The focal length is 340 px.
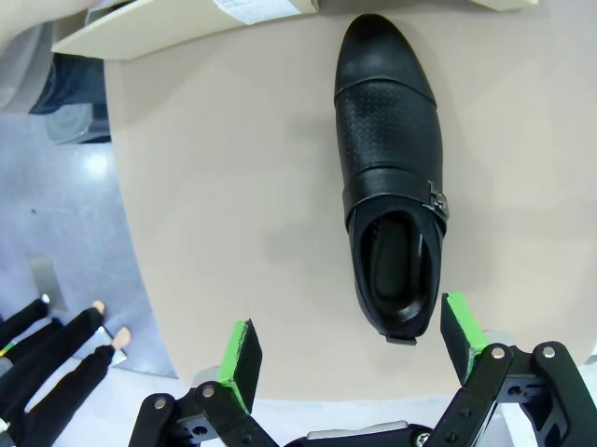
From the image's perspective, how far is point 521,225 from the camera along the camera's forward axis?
302 millimetres

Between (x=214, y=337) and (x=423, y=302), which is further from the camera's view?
(x=214, y=337)

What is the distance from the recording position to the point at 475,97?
0.27 metres

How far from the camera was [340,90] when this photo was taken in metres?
0.26

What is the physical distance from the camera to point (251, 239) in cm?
35.1

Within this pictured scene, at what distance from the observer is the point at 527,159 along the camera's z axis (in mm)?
281

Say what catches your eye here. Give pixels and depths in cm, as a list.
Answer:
- shoe (392,178): 22.4 cm

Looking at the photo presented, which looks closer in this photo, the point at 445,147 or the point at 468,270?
the point at 445,147

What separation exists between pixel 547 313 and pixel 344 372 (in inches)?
10.33

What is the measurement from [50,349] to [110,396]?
92.8 centimetres

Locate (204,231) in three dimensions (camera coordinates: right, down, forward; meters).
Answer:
(-0.104, 0.002, 0.357)

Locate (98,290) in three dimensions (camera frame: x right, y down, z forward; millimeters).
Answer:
(-1147, 343, 1660)

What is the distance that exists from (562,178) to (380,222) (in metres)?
0.22

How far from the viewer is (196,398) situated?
89 mm

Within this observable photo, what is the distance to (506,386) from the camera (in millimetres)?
81

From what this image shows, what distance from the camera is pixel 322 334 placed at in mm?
373

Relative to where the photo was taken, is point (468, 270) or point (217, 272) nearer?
point (468, 270)

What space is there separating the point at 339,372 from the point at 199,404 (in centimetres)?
33.4
